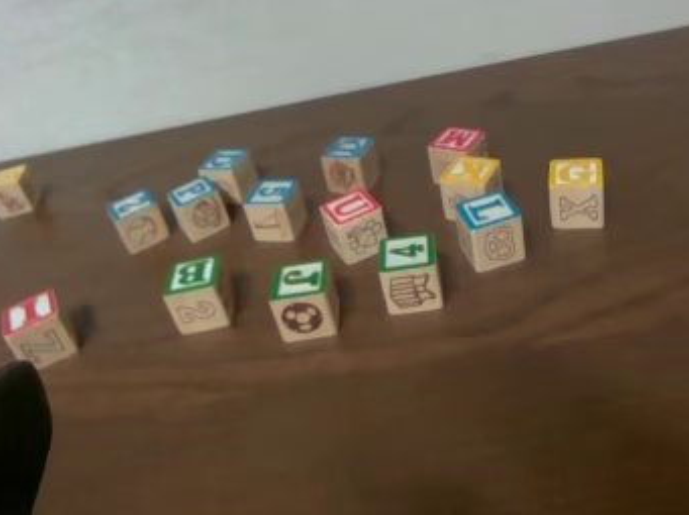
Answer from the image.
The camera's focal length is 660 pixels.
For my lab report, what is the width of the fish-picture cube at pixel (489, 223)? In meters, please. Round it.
Approximately 0.03 m.
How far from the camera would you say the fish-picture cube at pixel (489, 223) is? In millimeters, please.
The fish-picture cube at pixel (489, 223) sits about 357 mm away.
